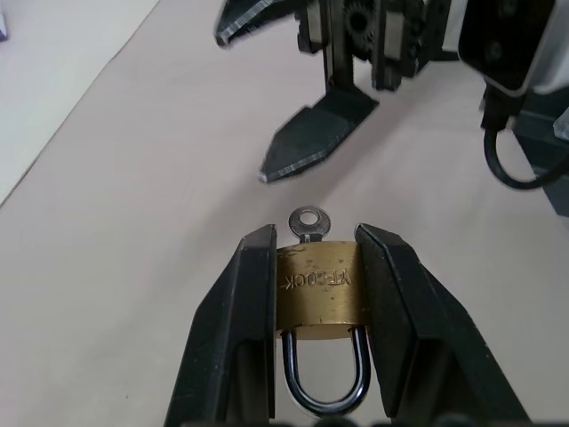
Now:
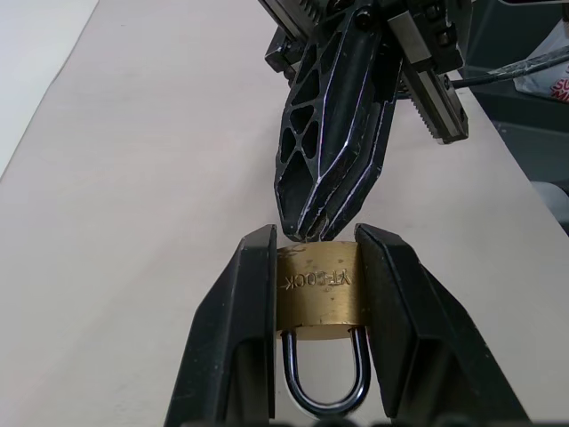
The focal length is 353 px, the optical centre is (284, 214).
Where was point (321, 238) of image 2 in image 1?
on the gripper
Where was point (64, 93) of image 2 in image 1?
[131, 63]
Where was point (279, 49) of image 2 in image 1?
moved
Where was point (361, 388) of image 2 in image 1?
on the gripper
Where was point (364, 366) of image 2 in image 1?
on the gripper
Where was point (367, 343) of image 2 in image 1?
on the gripper
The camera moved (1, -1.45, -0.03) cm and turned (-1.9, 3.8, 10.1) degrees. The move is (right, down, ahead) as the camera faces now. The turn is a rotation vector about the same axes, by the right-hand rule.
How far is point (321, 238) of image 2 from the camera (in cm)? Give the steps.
Same point in image 1: it moves with the camera, so can't triangulate
Estimated depth ≈ 10.7 cm
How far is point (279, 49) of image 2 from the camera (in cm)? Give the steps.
Same point in image 1: it moved, so can't triangulate
Estimated depth ≈ 13.2 cm
